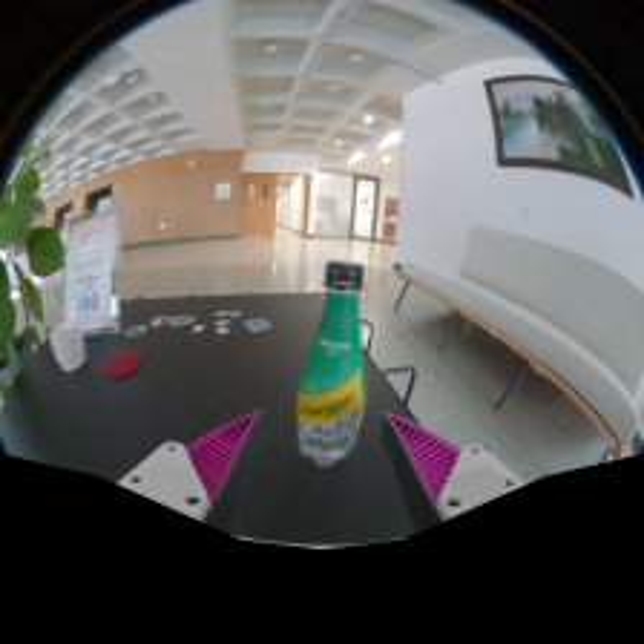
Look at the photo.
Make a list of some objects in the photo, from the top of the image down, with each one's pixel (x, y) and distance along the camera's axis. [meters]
1. wooden door: [260, 188], 6.688 m
2. small sticker: [254, 326], 0.568 m
3. red round coaster: [119, 366], 0.345 m
4. green plastic bottle: [332, 386], 0.196 m

